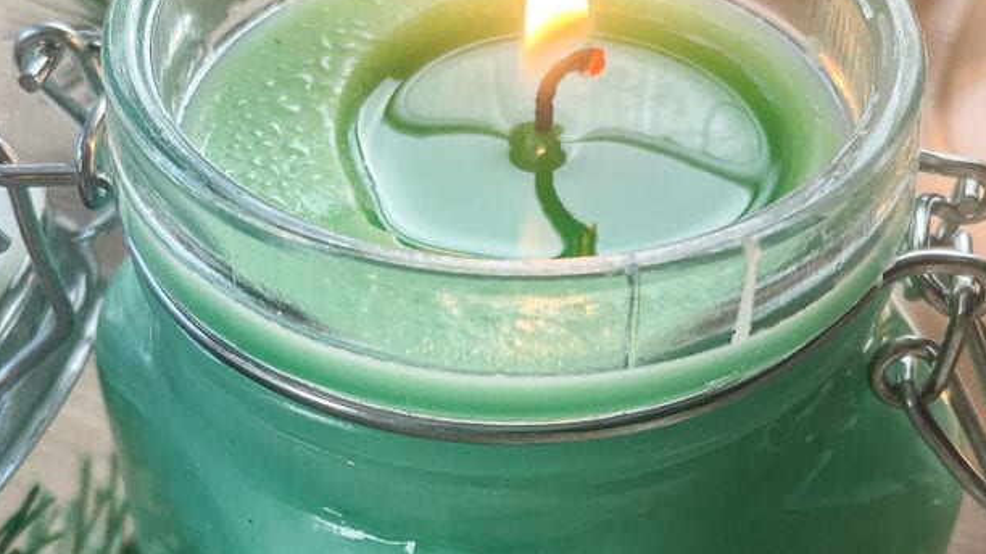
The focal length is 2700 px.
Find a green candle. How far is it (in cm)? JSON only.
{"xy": [466, 107], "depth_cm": 27.0}
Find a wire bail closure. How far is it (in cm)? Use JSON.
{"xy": [896, 369], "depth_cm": 26.7}
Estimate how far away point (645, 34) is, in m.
0.282
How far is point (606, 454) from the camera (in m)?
0.249
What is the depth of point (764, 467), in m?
0.260
